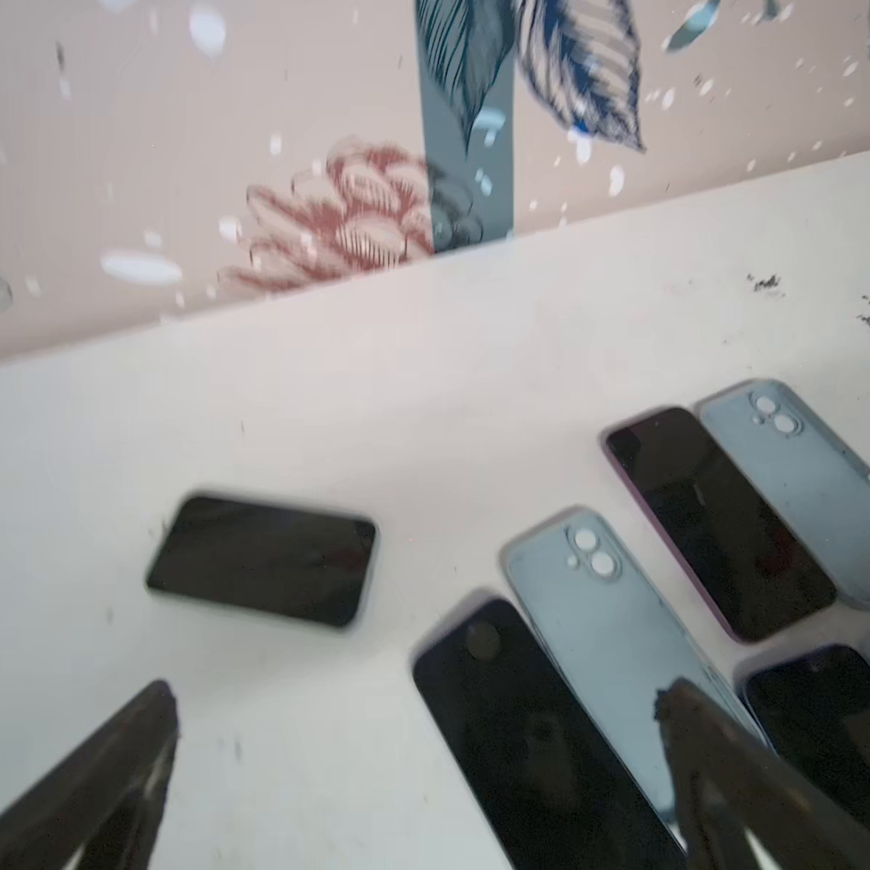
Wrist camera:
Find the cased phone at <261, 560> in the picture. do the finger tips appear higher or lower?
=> lower
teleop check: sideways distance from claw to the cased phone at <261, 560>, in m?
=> 0.103 m to the left
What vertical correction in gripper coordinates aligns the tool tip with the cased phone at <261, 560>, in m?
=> 0.134 m down
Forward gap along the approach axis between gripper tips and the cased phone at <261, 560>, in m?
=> around 0.191 m
